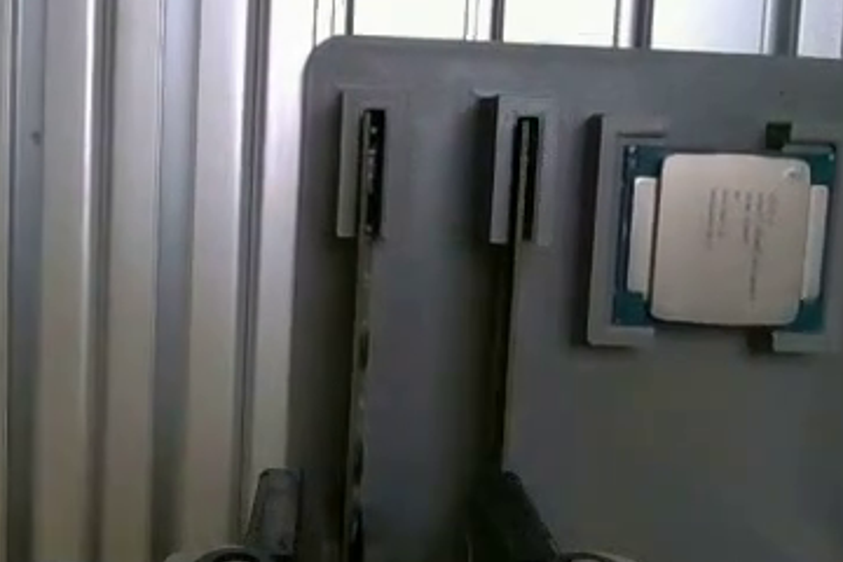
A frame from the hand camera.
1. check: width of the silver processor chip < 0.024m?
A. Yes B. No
B
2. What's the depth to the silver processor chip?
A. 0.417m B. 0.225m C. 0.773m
B
